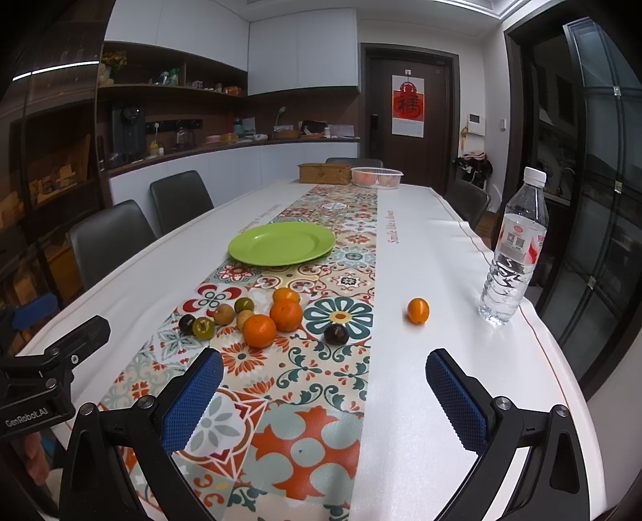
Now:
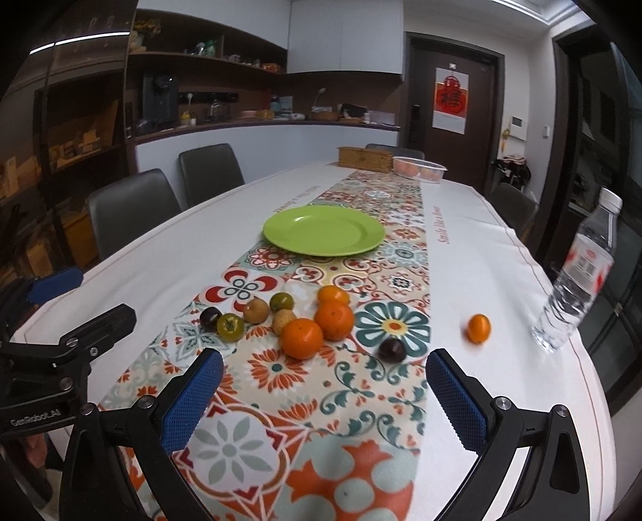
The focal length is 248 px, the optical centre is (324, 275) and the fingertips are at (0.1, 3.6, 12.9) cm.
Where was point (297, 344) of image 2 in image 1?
[254, 335]
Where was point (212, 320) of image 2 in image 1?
[188, 324]
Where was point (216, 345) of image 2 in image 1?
[194, 344]
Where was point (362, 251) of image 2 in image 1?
[313, 258]
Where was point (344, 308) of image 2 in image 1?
[293, 304]
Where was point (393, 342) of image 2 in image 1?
[334, 327]
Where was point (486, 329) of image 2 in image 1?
[424, 310]
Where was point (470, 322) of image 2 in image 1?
[409, 306]
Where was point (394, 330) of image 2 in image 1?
[339, 319]
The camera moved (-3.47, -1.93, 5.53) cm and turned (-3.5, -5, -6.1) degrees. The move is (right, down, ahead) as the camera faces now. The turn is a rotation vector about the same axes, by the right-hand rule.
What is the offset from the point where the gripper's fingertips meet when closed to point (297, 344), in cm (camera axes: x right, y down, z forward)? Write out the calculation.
Match in image 1: (254, 335)
Lens distortion: small
With the camera's turn undone = (254, 335) rotated by (3.5, 5, 6.1) degrees = (273, 312)
Disparity in y = 312 - 344 = -32 px
Pixels from centre = 312 - 275 = 37 px
Depth = (focal length * move down - pixels from centre * move ahead) / disparity = (248 * (-1.93) - 37 * 5.53) / (-32) = (-478.64 - 204.61) / (-32) = -683.25 / (-32) = 21.4 cm
Right of the camera: about -2.5 cm
Down from the camera: about 6.1 cm
From the fingertips = (right, down, depth) - fingertips = (-2.5, 6.1, 21.4) - (0.1, 3.6, 12.9) = (-2.6, 2.5, 8.5) cm
Would the fingertips close on that exact spot? no
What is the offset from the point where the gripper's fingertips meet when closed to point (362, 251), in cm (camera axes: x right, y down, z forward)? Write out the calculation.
Match in image 1: (313, 258)
Lens distortion: small
With the camera's turn undone = (313, 258) rotated by (3.5, 5, 6.1) degrees = (337, 243)
Disparity in x = 337 - 362 = -25 px
Pixels from centre = 337 - 324 = 13 px
Depth = (focal length * move right - pixels from centre * move ahead) / disparity = (248 * (-3.47) - 13 * 5.53) / (-25) = (-860.56 - 71.89) / (-25) = -932.45 / (-25) = 37.3 cm
Right of the camera = (x - centre x) * depth / focal length = (362 - 324) * 37.3 / 248 = 5.7 cm
Down from the camera = (y - centre y) * depth / focal length = (251 - 275) * 37.3 / 248 = -3.6 cm
From the fingertips = (right, down, depth) - fingertips = (5.7, -3.6, 37.3) - (0.1, 3.6, 12.9) = (5.6, -7.2, 24.4) cm
Would the fingertips close on that exact spot? no
